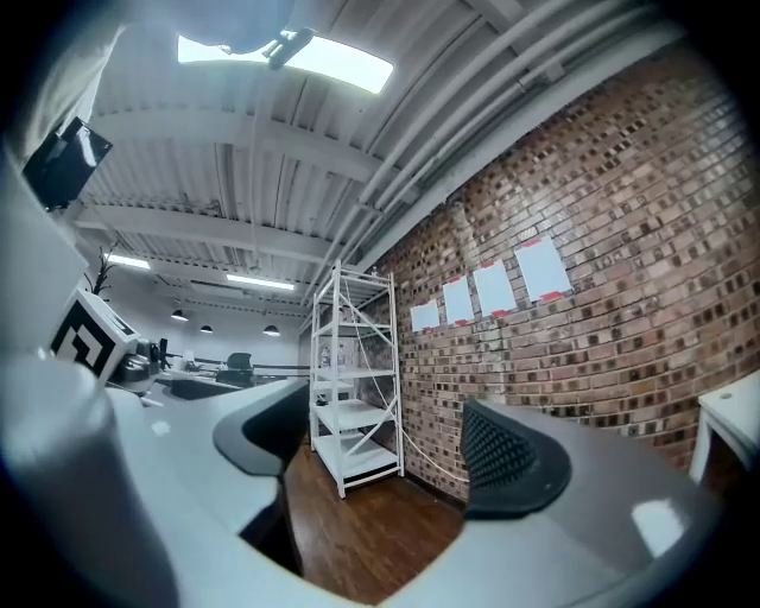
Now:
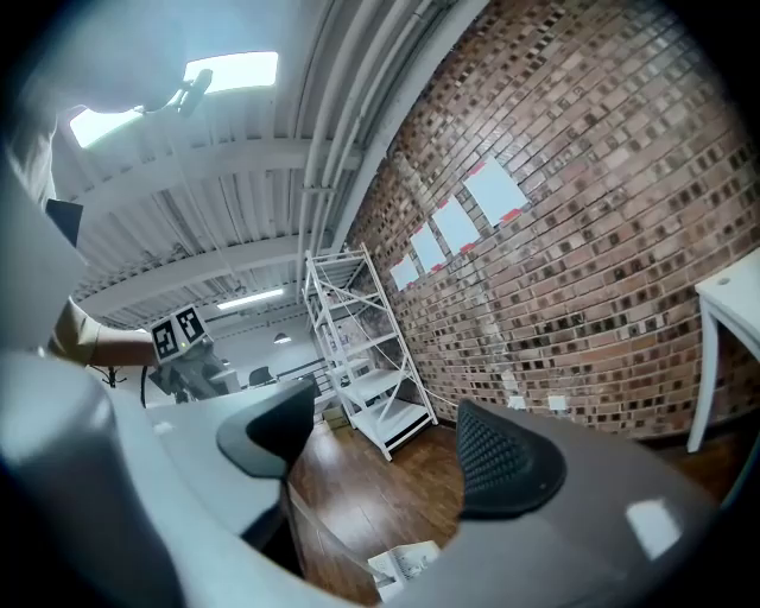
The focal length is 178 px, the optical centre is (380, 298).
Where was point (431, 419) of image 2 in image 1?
[398, 470]
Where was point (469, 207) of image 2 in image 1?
[513, 276]
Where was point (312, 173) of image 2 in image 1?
[370, 192]
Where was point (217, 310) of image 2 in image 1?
[224, 279]
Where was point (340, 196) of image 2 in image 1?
[384, 222]
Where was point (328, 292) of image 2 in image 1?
[341, 307]
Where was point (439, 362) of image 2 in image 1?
[430, 416]
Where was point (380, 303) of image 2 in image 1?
[388, 336]
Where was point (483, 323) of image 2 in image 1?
[491, 391]
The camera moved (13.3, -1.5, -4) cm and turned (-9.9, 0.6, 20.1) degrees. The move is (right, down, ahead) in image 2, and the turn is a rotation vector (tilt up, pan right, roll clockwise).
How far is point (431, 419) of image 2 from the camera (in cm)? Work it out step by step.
Same point in image 1: (398, 470)
Lens distortion: too large to triangulate
Depth ≈ 154.1 cm
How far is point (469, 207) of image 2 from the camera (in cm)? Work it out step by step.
Same point in image 1: (513, 276)
Lens distortion: too large to triangulate
Depth ≈ 84.9 cm
